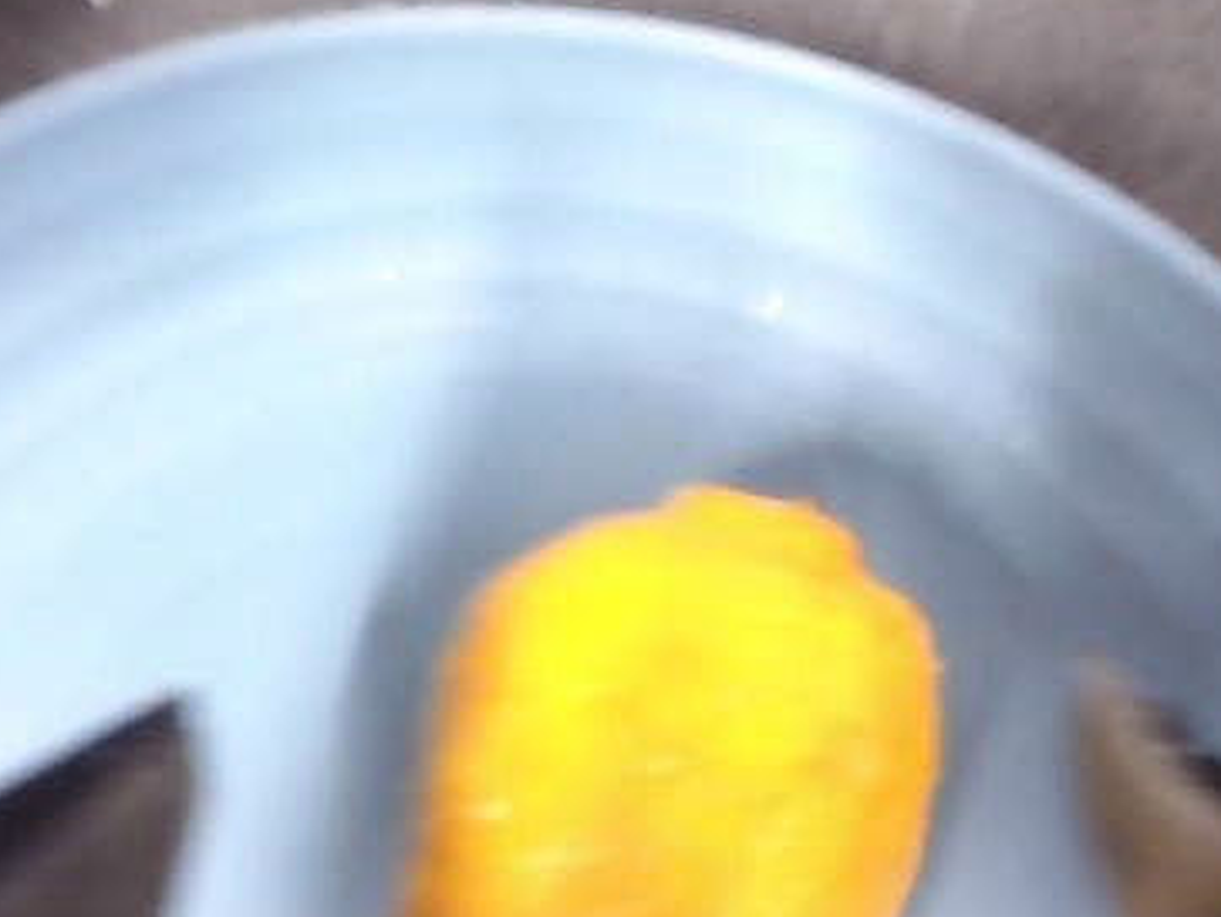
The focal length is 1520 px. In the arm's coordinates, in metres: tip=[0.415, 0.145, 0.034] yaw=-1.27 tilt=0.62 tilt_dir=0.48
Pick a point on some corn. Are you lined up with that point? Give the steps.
Corn: at (672, 878)
Where the gripper would land if lowered straight down: (646, 730)
Gap right in the picture ≈ 0.005 m
Gap up in the picture ≈ -0.012 m
Picture right, in the arm's axes = (cos(yaw), sin(yaw)) = (cos(-1.27), sin(-1.27)) = (0.296, -0.955)
Picture up, in the arm's axes = (-sin(yaw), cos(yaw)) = (0.955, 0.296)
Move = gap right · picture right + gap up · picture up = 0.005 · (0.296, -0.955) + (-0.012) · (0.955, 0.296) = (-0.010, -0.008) m
New position = tip + move = (0.415, 0.145) + (-0.010, -0.008) = (0.405, 0.137) m
Distance to move = √((-0.010)² + (-0.008)²) = 0.013 m
Lined up (within 0.02 m)? 0.013 < 0.02, so yes
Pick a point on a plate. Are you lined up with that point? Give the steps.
Plate: at (386, 305)
Where the gripper would land if lowered straight down: (646, 730)
Gap right in the picture ≈ -0.027 m
Gap up in the picture ≈ 0.041 m
Picture right, in the arm's axes = (cos(yaw), sin(yaw)) = (cos(-1.27), sin(-1.27)) = (0.296, -0.955)
Picture up, in the arm's axes = (-sin(yaw), cos(yaw)) = (0.955, 0.296)
Move = gap right · picture right + gap up · picture up = -0.027 · (0.296, -0.955) + 0.041 · (0.955, 0.296) = (0.031, 0.038) m
New position = tip + move = (0.415, 0.145) + (0.031, 0.038) = (0.446, 0.183) m
Distance to move = √(0.031² + 0.038²) = 0.049 m
Lined up (within 0.02 m)? 0.049 ≥ 0.02, so no
